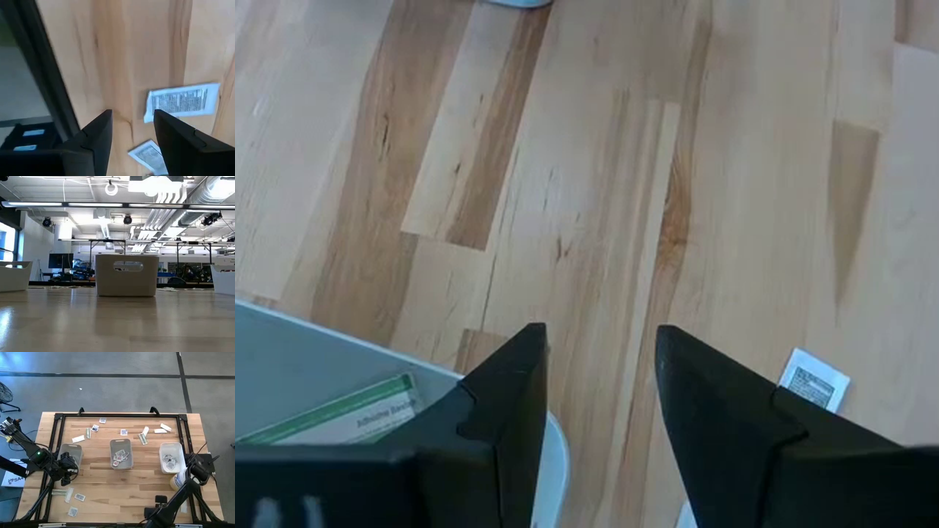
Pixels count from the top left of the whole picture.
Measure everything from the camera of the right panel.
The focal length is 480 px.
range pixel (608, 389) to the green-white strip @ (333, 420) - 12.7 cm
direct distance pixel (877, 335)–pixel (474, 342) - 21.6 cm
3D distance between pixel (394, 371) and pixel (570, 391) - 8.3 cm
3D distance between pixel (608, 262) and pixel (730, 413) - 17.9 cm
